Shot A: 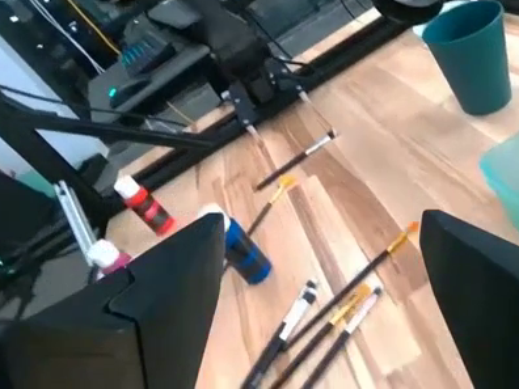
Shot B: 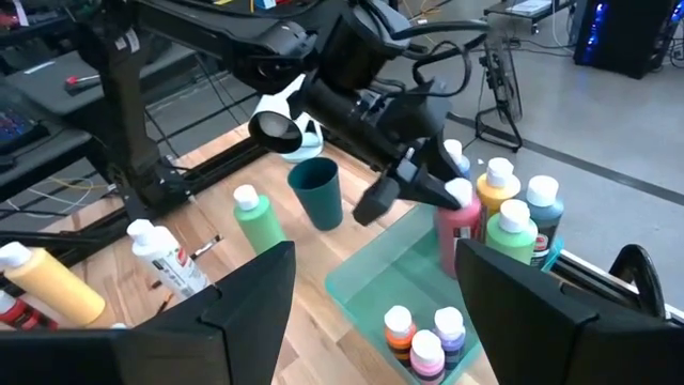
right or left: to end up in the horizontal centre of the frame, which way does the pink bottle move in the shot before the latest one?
right
